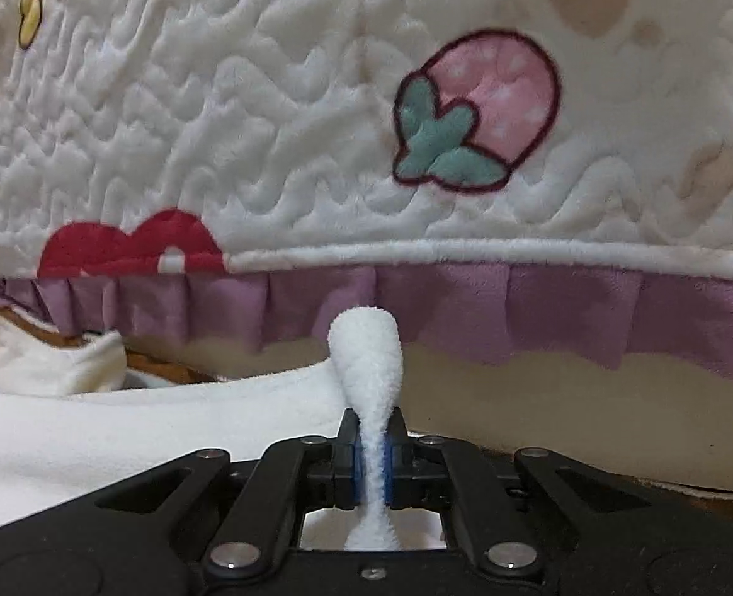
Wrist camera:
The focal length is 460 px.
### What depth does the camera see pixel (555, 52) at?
It's 14 centimeters away.

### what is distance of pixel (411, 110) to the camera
17 centimeters.

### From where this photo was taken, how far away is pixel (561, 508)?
7 centimeters, roughly.

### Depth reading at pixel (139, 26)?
Maybe 19 centimeters.

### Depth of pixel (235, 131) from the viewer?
Close to 20 centimeters.

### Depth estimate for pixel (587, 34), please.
14 centimeters.

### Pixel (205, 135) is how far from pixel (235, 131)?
Straight line: 2 centimeters.

